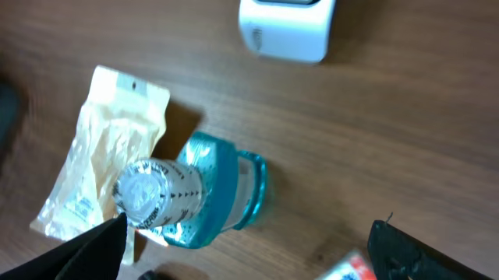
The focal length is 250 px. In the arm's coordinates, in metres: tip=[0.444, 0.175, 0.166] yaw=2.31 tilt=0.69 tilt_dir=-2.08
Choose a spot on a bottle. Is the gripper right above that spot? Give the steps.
Bottle: at (191, 197)
Spot straight below the gripper: (290, 208)
Error right in the picture ≈ -0.034 m
Error up in the picture ≈ 0.012 m
Picture right, in the arm's axes = (cos(yaw), sin(yaw)) = (cos(2.31), sin(2.31)) = (-0.674, 0.739)
Picture up, in the arm's axes = (-sin(yaw), cos(yaw)) = (-0.739, -0.674)
Move = error right · picture right + error up · picture up = -0.034 · (-0.674, 0.739) + 0.012 · (-0.739, -0.674) = (0.014, -0.033) m
Target = tip + move = (0.444, 0.175) + (0.014, -0.033) = (0.458, 0.142) m
Distance to move = √(0.014² + (-0.033)²) = 0.036 m
Lined up (within 0.02 m)? 0.036 ≥ 0.02, so no
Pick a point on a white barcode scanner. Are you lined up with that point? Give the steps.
White barcode scanner: at (284, 26)
Spot straight below the gripper: (290, 208)
Error right in the picture ≈ 0.005 m, ignoring height (the point only appears left of the landing spot because of the viewpoint)
Error up in the picture ≈ 0.169 m
Picture right, in the arm's axes = (cos(yaw), sin(yaw)) = (cos(2.31), sin(2.31)) = (-0.674, 0.739)
Picture up, in the arm's axes = (-sin(yaw), cos(yaw)) = (-0.739, -0.674)
Move = error right · picture right + error up · picture up = 0.005 · (-0.674, 0.739) + 0.169 · (-0.739, -0.674) = (-0.128, -0.110) m
Target = tip + move = (0.444, 0.175) + (-0.128, -0.110) = (0.316, 0.065) m
Distance to move = √((-0.128)² + (-0.110)²) = 0.169 m
Lined up (within 0.02 m)? 0.169 ≥ 0.02, so no
